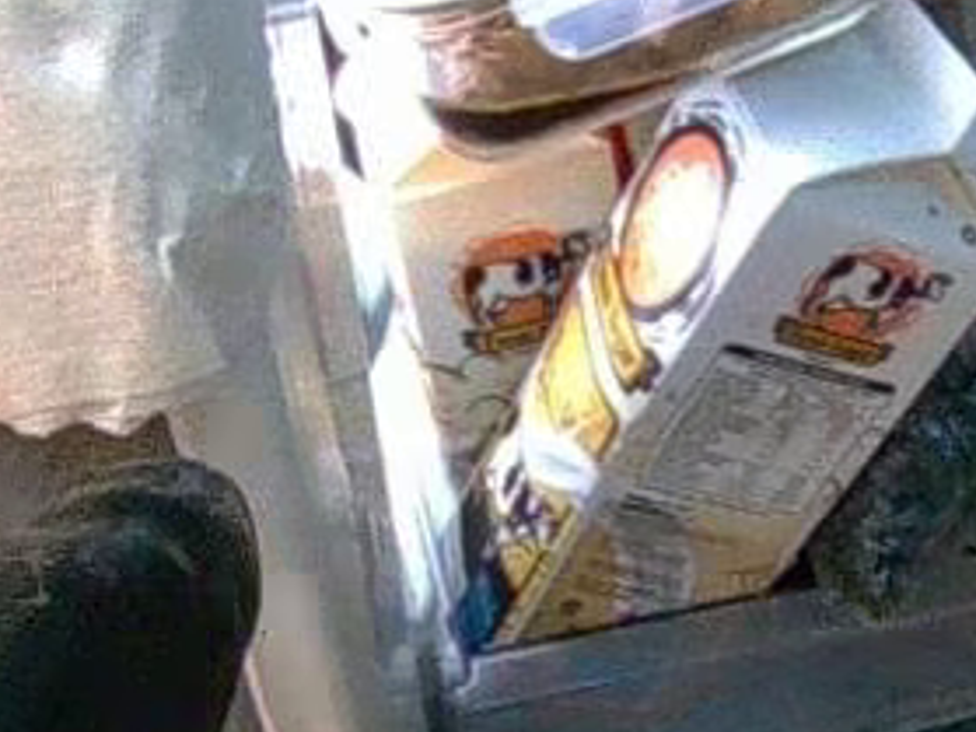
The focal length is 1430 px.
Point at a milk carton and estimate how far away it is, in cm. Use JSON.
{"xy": [802, 250], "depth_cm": 32.2}
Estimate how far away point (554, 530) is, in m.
0.38
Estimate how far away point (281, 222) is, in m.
0.13
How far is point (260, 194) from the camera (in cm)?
12.3
